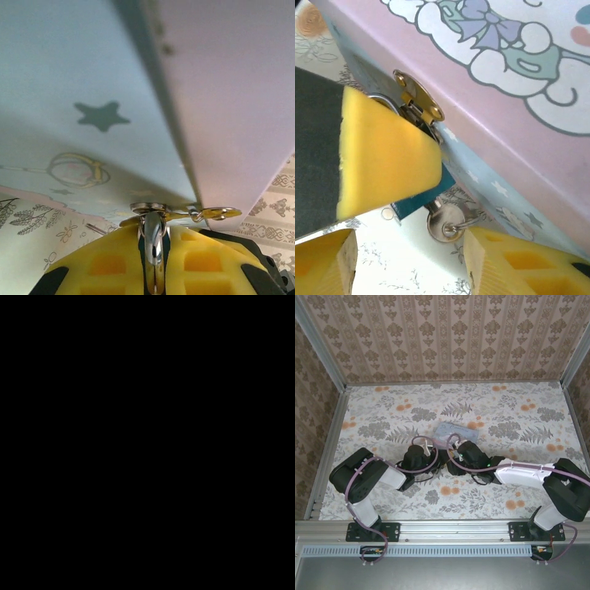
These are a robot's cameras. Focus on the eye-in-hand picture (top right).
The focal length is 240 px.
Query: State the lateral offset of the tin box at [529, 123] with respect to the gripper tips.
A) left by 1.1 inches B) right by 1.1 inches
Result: B) right by 1.1 inches
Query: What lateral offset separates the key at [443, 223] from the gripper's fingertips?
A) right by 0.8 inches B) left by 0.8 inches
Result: A) right by 0.8 inches
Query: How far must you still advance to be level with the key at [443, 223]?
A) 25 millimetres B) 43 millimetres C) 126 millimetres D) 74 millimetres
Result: B) 43 millimetres
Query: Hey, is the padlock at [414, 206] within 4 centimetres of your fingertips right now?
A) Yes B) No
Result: A) Yes
